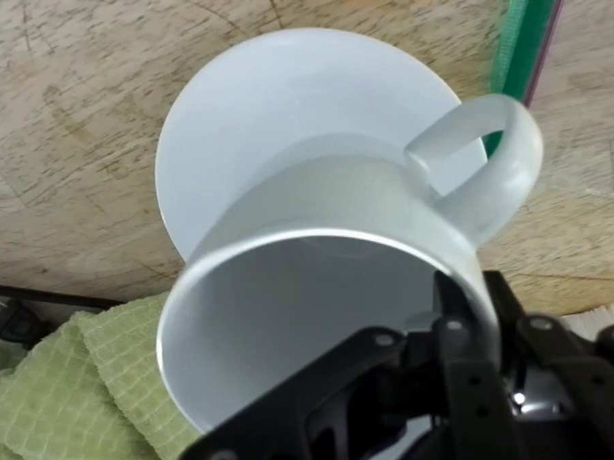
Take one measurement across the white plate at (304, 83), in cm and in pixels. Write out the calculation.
Real span ≈ 13.8 cm
Opposite edges: (155, 181), (405, 53)
Apparent span = √((405 − 155)² + (181 − 53)²) = 281 px
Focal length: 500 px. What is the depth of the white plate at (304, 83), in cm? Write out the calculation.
Depth = focal length × real span ÷ apparent span = 500 × 13.8 ÷ 281 = 24.6 cm
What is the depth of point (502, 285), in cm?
15.5
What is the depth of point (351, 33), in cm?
21.9
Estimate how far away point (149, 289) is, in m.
0.305
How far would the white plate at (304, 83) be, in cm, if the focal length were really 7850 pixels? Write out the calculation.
Depth = focal length × real span ÷ apparent span = 7850 × 13.8 ÷ 281 = 385.5 cm
